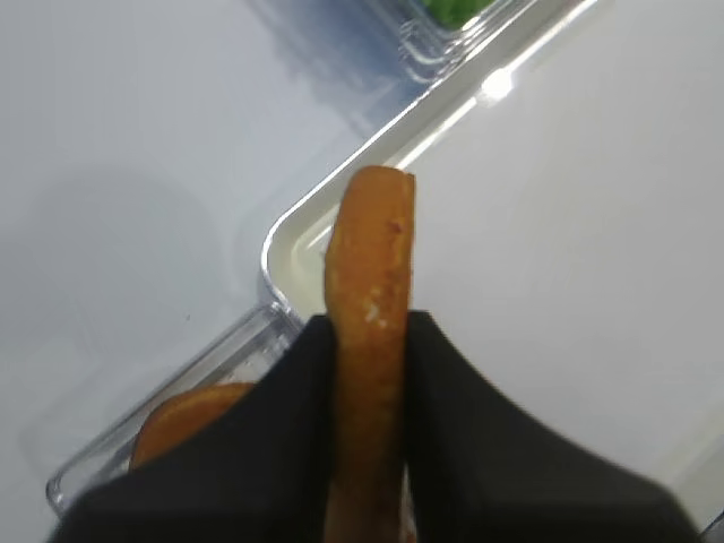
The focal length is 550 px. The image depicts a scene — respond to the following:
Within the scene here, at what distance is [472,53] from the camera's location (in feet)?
0.95

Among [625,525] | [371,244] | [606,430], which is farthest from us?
[606,430]

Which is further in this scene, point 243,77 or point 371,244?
point 243,77

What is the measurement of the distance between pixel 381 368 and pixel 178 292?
237mm

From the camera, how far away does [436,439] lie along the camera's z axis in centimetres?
7.5

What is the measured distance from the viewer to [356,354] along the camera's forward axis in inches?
4.01

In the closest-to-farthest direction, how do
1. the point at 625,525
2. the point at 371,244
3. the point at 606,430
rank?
the point at 625,525, the point at 371,244, the point at 606,430

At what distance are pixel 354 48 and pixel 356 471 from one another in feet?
0.87

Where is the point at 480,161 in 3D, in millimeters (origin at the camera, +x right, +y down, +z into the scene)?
(65, -47, 311)

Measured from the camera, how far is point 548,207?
0.31 meters

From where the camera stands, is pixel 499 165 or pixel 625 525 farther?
pixel 499 165

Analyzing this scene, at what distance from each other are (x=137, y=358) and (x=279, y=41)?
0.647 ft

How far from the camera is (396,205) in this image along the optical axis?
0.12m

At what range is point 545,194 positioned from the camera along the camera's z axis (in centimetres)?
30.8

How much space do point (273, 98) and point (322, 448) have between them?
26.0 centimetres

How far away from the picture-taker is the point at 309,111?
31.9 centimetres

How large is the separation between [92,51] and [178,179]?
3.60 inches

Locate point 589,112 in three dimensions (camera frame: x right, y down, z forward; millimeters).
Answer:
(126, -74, 310)

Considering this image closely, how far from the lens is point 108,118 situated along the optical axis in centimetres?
32.2

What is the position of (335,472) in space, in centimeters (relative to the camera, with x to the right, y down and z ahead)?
(-0.5, 4.3, 10.7)

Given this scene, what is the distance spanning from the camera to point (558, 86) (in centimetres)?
31.2

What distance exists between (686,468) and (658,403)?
0.114 ft

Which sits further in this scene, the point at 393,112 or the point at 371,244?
the point at 393,112
